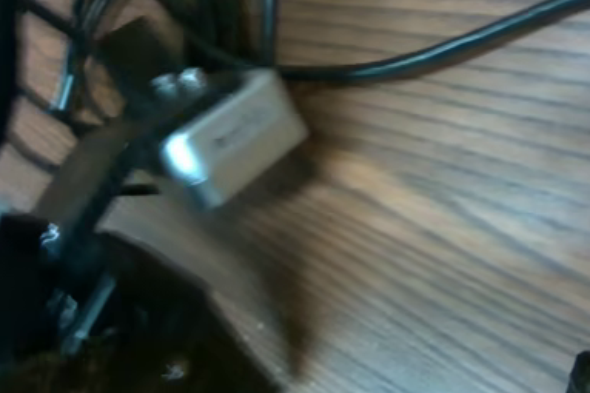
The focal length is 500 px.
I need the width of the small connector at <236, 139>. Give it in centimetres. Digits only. 2.5
